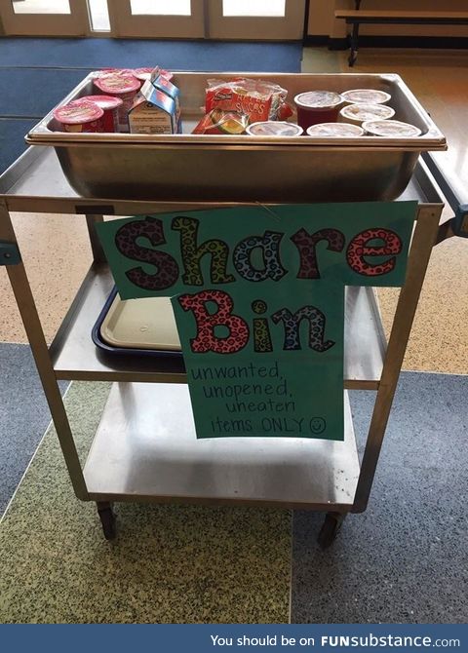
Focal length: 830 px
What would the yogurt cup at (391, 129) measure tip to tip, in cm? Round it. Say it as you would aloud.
Eight centimetres
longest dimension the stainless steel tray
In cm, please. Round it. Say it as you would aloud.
Fifty-two centimetres
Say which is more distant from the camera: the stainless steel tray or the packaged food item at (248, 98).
The packaged food item
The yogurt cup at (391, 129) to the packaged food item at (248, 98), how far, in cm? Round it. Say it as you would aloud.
Twenty-two centimetres
